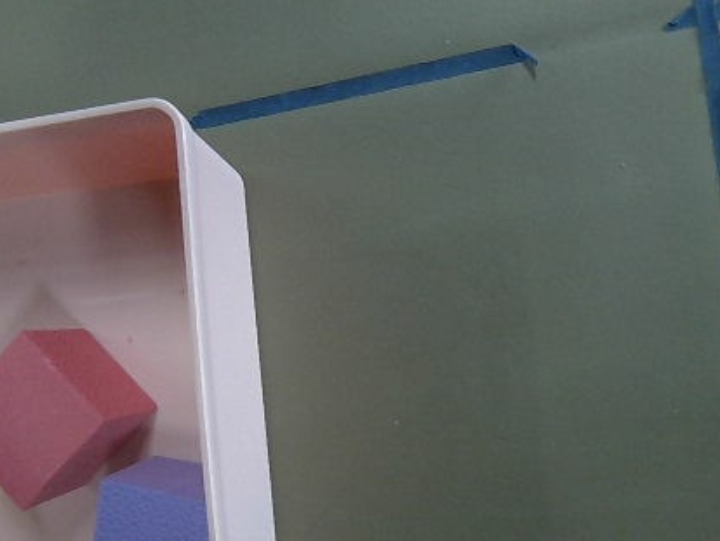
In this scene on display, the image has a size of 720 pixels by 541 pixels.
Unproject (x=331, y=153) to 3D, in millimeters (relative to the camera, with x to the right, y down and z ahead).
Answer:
(-15, -60, 422)

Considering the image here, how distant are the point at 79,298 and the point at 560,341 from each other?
25.8 centimetres

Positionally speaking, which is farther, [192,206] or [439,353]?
[439,353]

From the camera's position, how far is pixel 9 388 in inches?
14.91

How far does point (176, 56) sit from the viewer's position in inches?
17.34

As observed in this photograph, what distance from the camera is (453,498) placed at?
1.315 feet

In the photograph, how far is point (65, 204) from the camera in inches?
17.53

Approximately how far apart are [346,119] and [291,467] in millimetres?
184

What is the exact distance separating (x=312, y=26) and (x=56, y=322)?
21.2 cm

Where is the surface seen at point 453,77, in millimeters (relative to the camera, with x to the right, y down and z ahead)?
(47, -97, 413)

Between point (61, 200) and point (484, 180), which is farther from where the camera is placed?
point (61, 200)

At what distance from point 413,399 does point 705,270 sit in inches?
6.05

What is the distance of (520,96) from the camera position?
1.333ft

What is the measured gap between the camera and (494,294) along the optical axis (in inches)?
15.87

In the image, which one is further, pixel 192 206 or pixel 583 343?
pixel 583 343

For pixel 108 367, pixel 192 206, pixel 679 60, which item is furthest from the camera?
pixel 108 367

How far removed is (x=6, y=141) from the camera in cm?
35.1

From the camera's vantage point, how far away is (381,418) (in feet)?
1.344

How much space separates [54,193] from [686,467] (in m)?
0.358

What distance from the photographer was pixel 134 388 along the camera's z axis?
1.391ft

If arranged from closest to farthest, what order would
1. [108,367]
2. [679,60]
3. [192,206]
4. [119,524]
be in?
[192,206] < [119,524] < [679,60] < [108,367]

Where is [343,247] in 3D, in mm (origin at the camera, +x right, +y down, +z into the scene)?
(-9, -12, 418)

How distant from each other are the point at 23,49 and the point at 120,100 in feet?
0.221
